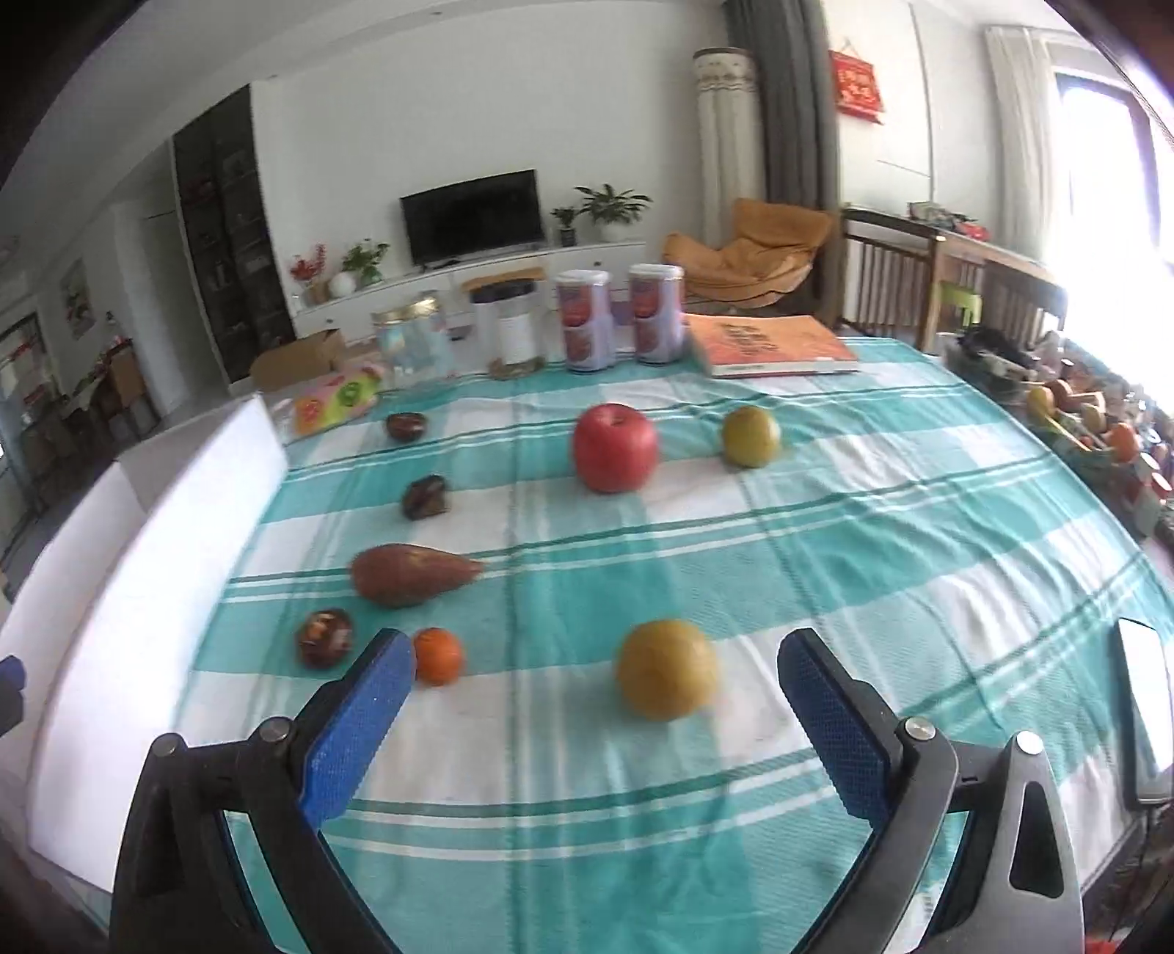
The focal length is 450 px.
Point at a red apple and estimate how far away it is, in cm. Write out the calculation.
Pixel: (615, 448)
Edge pixels: (615, 403), (615, 493)
Apparent size = 493 - 403 = 90 px
Actual size ≈ 6.6 cm
Distance = focal length × actual size / apparent size = 450 × 6.6 / 90 = 33.0 cm
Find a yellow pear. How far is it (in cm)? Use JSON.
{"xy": [666, 679], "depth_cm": 18.3}
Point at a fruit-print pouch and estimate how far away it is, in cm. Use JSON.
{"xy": [334, 397], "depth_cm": 48.5}
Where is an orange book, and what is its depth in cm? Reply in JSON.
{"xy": [771, 344], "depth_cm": 50.4}
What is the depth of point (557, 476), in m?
0.362
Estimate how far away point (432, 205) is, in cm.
221.4
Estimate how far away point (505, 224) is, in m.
2.362
